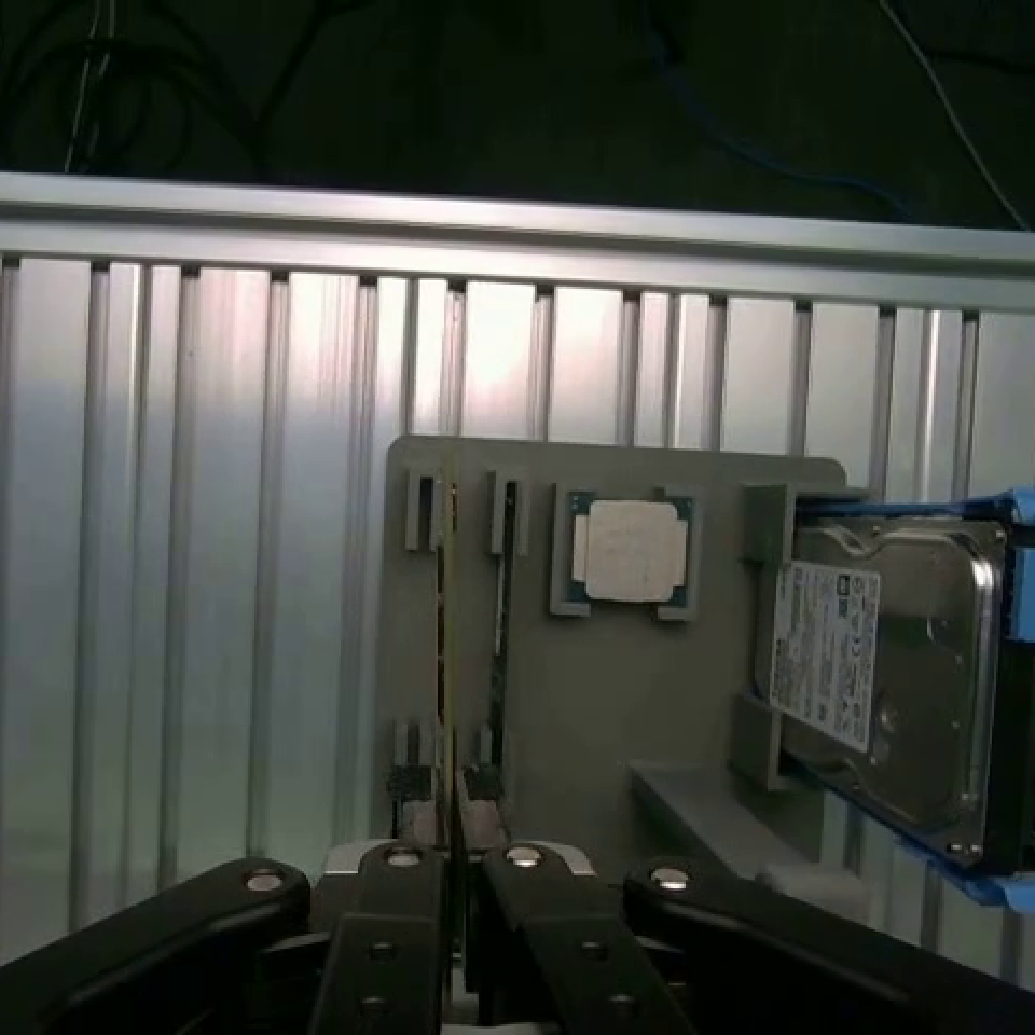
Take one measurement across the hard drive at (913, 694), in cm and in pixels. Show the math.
True size ≈ 9.9 cm
Edges: (904, 833), (925, 516)
Apparent size = √((925 − 904)² + (833 − 516)²) = 318 px
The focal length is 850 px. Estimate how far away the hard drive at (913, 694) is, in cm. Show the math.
Distance from the camera = focal length × true size / apparent size = 850 × 9.9 / 318 = 26.5 cm
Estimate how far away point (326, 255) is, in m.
0.381
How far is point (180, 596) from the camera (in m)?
0.382
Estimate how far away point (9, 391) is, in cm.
37.9
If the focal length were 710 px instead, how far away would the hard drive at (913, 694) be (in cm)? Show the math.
Distance from the camera = focal length × true size / apparent size = 710 × 9.9 / 318 = 22.1 cm
